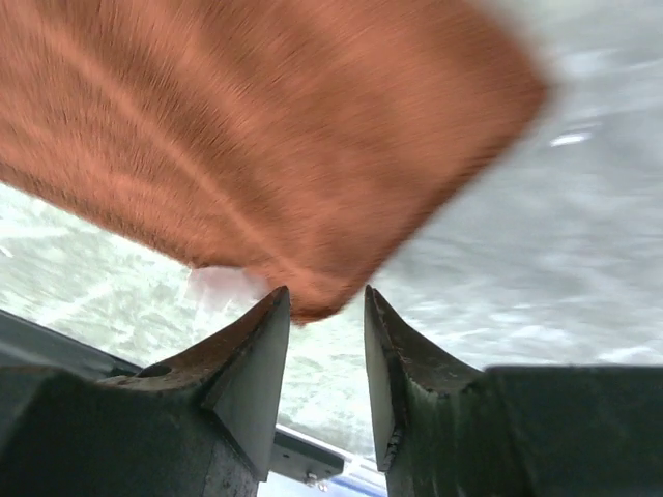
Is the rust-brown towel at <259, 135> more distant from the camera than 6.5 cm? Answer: Yes
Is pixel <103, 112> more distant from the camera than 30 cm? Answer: No
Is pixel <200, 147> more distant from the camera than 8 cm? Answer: Yes
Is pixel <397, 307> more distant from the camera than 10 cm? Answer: Yes
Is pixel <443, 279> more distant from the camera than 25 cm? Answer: No
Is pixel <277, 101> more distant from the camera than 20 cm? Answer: No
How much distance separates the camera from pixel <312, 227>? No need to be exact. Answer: It's roughly 16 cm from the lens.
